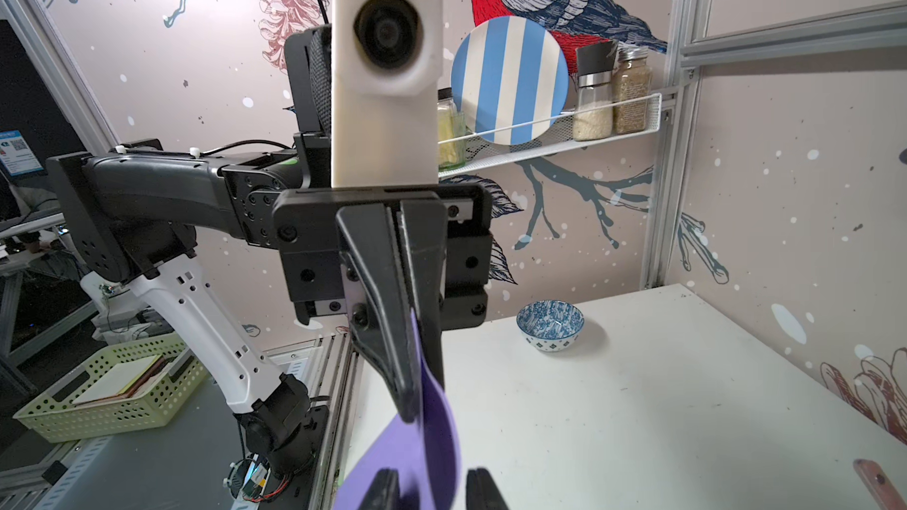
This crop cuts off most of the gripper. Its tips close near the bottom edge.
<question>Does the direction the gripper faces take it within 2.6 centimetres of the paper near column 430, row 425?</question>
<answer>Yes.</answer>
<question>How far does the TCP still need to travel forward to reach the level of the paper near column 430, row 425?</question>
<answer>Still 6 millimetres.</answer>
